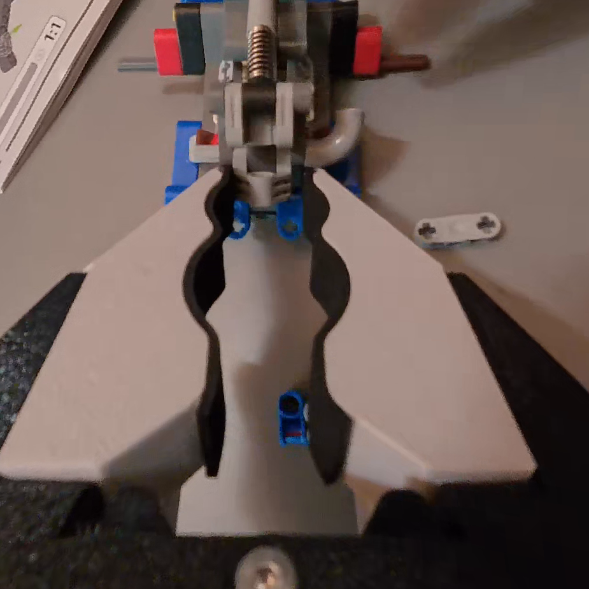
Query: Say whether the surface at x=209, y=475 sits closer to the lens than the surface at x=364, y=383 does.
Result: no
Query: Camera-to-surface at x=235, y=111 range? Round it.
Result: 12 cm
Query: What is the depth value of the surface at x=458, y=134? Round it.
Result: 16 cm
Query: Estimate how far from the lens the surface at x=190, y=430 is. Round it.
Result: 7 cm
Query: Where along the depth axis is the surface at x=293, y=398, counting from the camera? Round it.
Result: 15 cm
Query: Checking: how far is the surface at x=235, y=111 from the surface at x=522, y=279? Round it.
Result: 9 cm
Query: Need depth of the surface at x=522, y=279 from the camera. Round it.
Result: 15 cm
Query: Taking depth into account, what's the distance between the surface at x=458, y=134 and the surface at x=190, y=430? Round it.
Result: 13 cm
